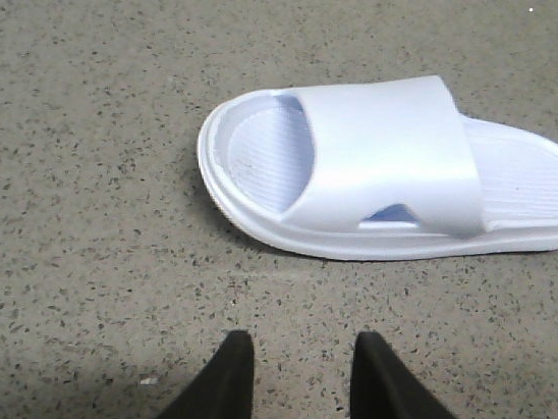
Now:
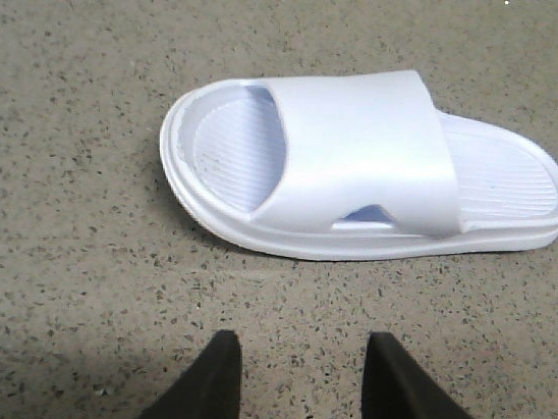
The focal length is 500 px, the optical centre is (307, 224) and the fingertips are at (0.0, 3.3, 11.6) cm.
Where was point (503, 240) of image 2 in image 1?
[528, 239]
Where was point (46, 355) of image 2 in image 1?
[97, 346]
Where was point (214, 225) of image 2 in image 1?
[247, 226]
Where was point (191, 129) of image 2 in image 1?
[226, 137]
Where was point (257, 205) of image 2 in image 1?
[287, 206]
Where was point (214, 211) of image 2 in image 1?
[248, 212]
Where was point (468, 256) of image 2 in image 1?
[494, 256]
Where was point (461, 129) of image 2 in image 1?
[485, 133]
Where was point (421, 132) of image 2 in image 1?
[444, 135]
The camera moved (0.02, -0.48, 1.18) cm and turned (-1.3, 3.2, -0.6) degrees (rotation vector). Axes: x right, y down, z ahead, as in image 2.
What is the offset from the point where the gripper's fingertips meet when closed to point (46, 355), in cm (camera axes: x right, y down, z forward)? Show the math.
Same point in image 1: (97, 346)
Lens distortion: small
With the camera's turn undone = (97, 346) rotated by (1.3, -3.2, 0.6) degrees = (63, 335)
Disparity in y = 335 - 355 = -20 px
Pixels from centre = 335 - 224 = 111 px
Depth = (focal length * move down - pixels from centre * move ahead) / disparity = (500 * (-0.48) - 111 * 1.18) / (-20) = (-240 - 130.98) / (-20) = -370.98 / (-20) = 18.5 cm
Right of the camera = (x - centre x) * depth / focal length = (46 - 307) * 18.5 / 500 = -9.7 cm
Down from the camera = (y - centre y) * depth / focal length = (355 - 224) * 18.5 / 500 = 4.8 cm
From the fingertips = (right, down, depth) - fingertips = (-9.7, 4.8, 18.5) - (0.0, 3.3, 11.6) = (-9.7, 1.5, 6.9) cm
If I closed now, would that point be between the fingertips? no
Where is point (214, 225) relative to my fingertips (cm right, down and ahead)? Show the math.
Same point in image 1: (247, 226)
Lens distortion: small
With the camera's turn undone = (247, 226) rotated by (1.3, -3.2, 0.6) degrees = (218, 214)
Disparity in y = 214 - 225 = -11 px
Pixels from centre = 214 - 224 = -10 px
Depth = (focal length * move down - pixels from centre * move ahead) / disparity = (500 * (-0.48) - (-10) * 1.18) / (-11) = (-240 - (-11.8)) / (-11) = -228.2 / (-11) = 20.7 cm
Right of the camera = (x - centre x) * depth / focal length = (214 - 307) * 20.7 / 500 = -3.9 cm
Down from the camera = (y - centre y) * depth / focal length = (225 - 224) * 20.7 / 500 = 0.0 cm
From the fingertips = (right, down, depth) - fingertips = (-3.9, 0.0, 20.7) - (0.0, 3.3, 11.6) = (-3.9, -3.3, 9.1) cm
If I closed now, would that point be between the fingertips? no
